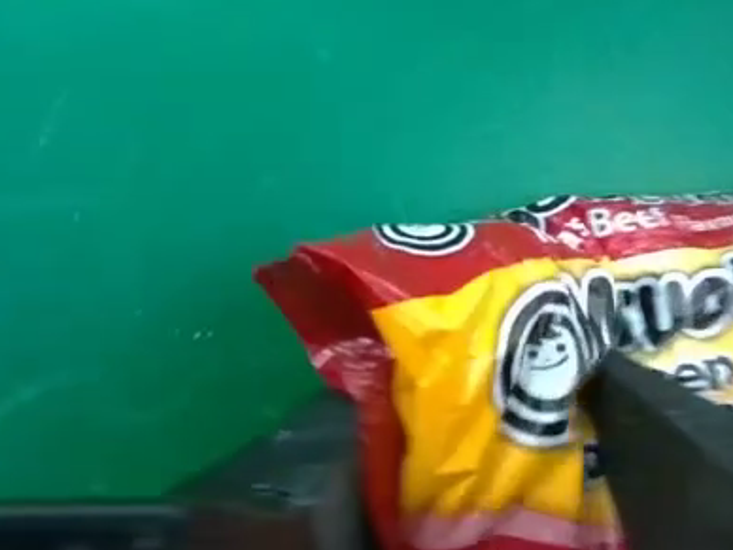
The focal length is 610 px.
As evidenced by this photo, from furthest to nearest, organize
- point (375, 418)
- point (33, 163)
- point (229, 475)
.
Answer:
point (33, 163)
point (375, 418)
point (229, 475)

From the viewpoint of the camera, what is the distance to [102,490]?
112 mm

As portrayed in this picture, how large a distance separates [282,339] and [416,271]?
0.037 m

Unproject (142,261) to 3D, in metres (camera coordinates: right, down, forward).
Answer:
(-0.039, -0.002, 0.113)

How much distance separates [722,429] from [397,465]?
0.142 ft

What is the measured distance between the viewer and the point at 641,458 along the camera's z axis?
8.2cm

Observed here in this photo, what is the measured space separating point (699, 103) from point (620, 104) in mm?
20

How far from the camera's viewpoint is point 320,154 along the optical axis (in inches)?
4.61

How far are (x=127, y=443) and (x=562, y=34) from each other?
115 millimetres

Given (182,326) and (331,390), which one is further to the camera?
(182,326)

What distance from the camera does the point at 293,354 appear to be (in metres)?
0.116

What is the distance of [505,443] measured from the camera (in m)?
0.088

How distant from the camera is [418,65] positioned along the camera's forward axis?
0.393 ft

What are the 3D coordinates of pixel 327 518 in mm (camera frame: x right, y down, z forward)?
(-4, 26, 67)

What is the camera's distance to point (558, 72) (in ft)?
0.406

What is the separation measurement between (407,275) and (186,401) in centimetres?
5.0

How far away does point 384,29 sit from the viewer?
0.390 ft

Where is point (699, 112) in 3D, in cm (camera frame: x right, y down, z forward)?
(7.5, -3.6, 12.9)

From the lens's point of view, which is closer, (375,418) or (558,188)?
(375,418)

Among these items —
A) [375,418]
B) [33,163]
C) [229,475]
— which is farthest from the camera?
[33,163]

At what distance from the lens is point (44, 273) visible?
11.1cm

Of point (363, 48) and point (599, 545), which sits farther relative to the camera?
point (363, 48)
